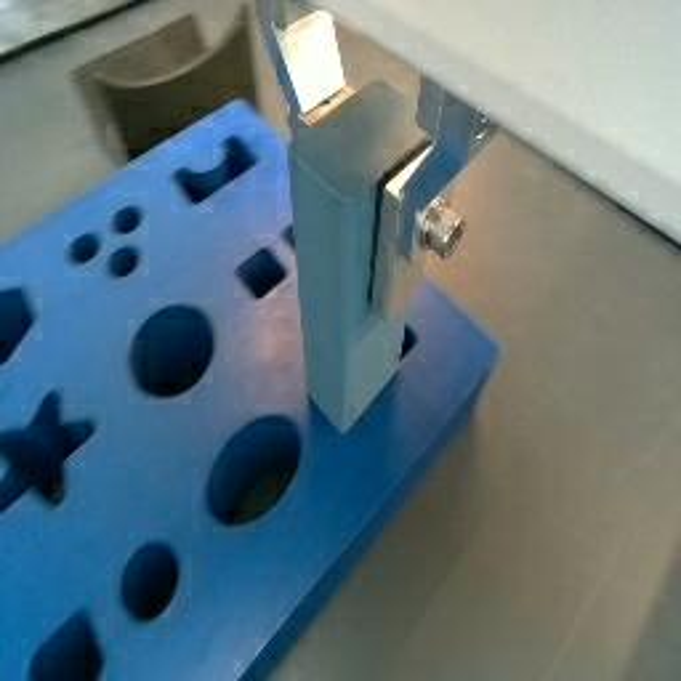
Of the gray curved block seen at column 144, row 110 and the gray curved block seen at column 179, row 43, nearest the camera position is the gray curved block seen at column 144, row 110.
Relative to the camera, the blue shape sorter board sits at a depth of 0.174 meters.
